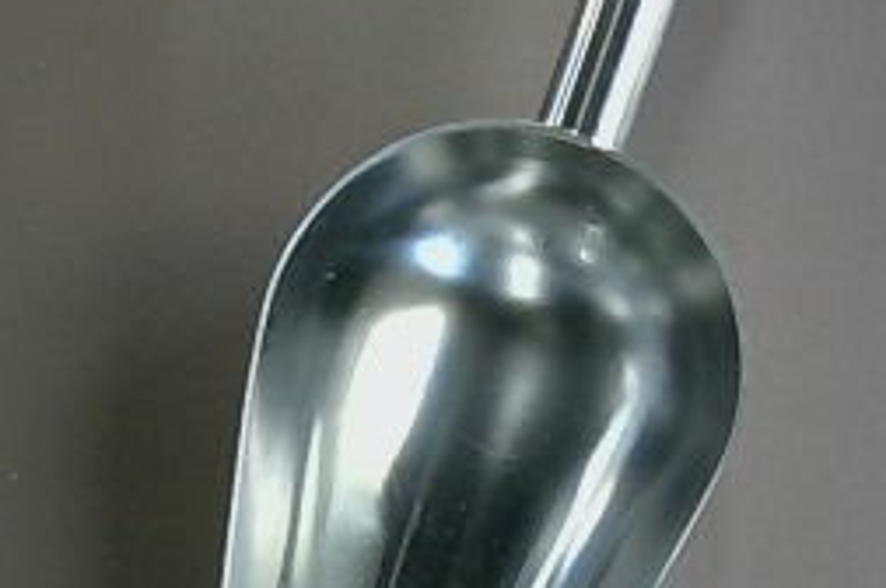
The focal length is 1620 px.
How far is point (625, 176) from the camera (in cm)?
31.4
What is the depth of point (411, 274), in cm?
33.3
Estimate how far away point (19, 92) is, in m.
0.367
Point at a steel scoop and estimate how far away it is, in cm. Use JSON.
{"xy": [499, 365], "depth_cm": 33.7}
